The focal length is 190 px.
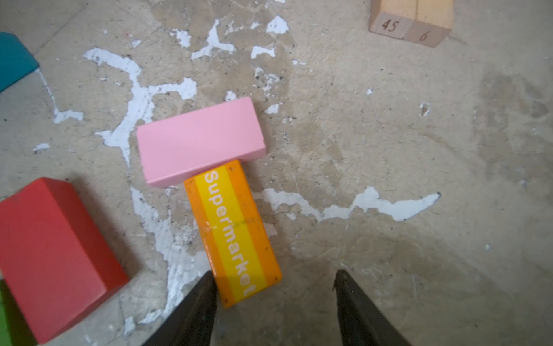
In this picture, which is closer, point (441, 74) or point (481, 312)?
point (481, 312)

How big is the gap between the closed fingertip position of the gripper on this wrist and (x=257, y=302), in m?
0.01

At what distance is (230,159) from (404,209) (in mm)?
102

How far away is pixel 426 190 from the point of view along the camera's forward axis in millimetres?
117

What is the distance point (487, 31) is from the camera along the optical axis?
0.15 meters

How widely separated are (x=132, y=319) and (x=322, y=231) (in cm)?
10.2

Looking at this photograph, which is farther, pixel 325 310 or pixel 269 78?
pixel 269 78

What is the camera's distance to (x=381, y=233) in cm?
11.0

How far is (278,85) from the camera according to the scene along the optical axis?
0.407 feet

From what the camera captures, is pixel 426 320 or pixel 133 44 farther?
pixel 133 44

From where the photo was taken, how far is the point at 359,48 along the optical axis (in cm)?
13.5

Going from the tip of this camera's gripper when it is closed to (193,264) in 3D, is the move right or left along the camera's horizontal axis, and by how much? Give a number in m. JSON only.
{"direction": "left", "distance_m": 0.042}

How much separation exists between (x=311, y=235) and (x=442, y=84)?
13.3cm

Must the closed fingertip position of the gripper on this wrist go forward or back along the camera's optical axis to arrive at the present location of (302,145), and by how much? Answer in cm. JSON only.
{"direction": "forward", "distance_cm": 2.3}

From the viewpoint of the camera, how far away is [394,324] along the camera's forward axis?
0.331 feet

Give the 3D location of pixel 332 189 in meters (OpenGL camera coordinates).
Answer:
(0.033, -0.010, -0.113)

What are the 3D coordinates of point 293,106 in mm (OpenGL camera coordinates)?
(11, 38, -122)

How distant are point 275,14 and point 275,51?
0.03 meters

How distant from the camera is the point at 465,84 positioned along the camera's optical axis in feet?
0.44

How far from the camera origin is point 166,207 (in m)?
0.10

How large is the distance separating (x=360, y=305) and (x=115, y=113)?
0.499ft

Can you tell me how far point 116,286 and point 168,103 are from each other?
91 mm

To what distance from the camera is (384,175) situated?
0.384 ft

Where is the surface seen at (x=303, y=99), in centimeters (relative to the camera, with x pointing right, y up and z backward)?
(1.7, 4.3, -12.4)

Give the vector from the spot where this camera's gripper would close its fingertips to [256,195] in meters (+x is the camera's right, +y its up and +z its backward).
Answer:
(-0.010, 0.038, -0.015)
